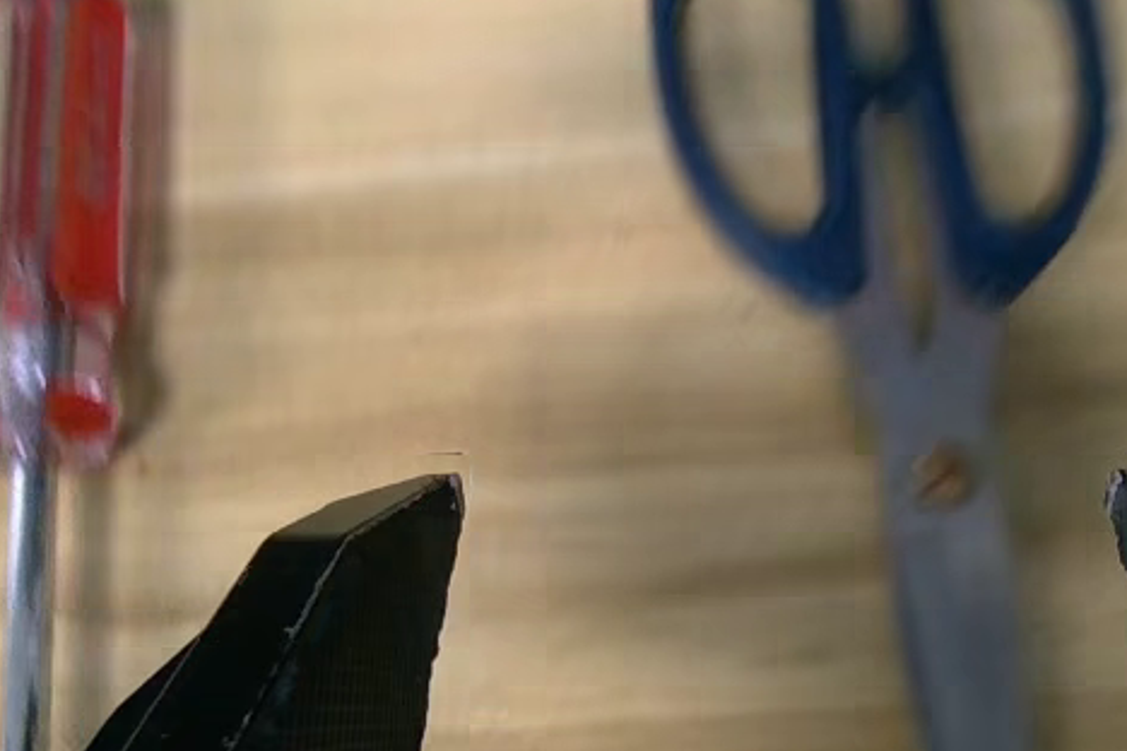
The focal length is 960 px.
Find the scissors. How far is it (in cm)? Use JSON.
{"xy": [928, 386], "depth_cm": 15.5}
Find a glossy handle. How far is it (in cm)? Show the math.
Pixel: (998, 249)
Edges: (915, 114), (1105, 105)
Size in pixels = √((1105 − 915)² + (114 − 105)²) = 190 px
True size ≈ 3.4 cm
Distance = focal length × true size ÷ size in pixels = 960 × 3.4 ÷ 190 = 17.2 cm
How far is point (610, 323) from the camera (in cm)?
16.2
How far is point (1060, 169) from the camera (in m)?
0.167
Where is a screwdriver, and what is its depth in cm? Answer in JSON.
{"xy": [44, 258], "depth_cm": 15.6}
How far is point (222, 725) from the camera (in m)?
0.061
